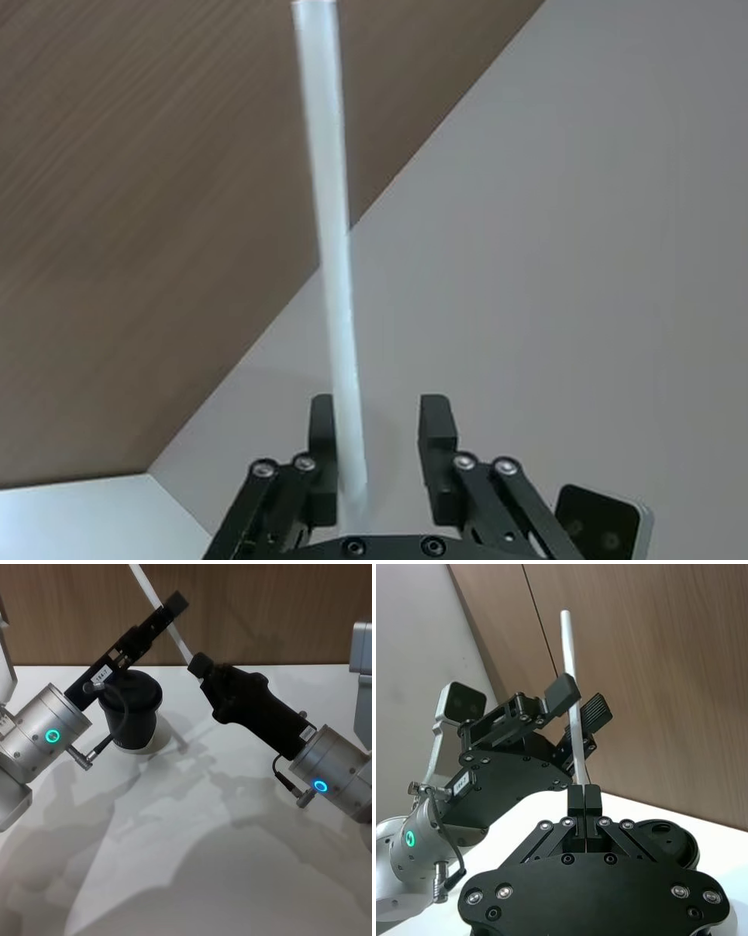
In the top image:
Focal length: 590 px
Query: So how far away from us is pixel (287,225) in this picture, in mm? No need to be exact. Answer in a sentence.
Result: In this image, the depth of pixel (287,225) is roughly 630 mm.
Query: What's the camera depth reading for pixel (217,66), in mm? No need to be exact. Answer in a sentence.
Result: In this image, the depth of pixel (217,66) is roughly 392 mm.
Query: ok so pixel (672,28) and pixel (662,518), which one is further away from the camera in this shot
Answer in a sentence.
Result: Of the two, pixel (672,28) and pixel (662,518), the farther is pixel (672,28).
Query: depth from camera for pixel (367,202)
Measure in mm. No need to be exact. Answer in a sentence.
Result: Seen from the camera, pixel (367,202) lies at a depth of 761 mm.
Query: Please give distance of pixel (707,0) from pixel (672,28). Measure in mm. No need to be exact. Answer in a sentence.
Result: Measured in 3D, the distance from pixel (707,0) to pixel (672,28) is 50 mm.
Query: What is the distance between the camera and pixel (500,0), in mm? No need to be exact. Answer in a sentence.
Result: From the viewpoint of this photo, pixel (500,0) is 681 mm away.
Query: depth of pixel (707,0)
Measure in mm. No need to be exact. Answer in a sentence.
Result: The depth at pixel (707,0) is 708 mm.
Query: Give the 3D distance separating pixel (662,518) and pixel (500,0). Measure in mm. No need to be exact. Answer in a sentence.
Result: A string stretched from pixel (662,518) to pixel (500,0) would measure 586 mm.
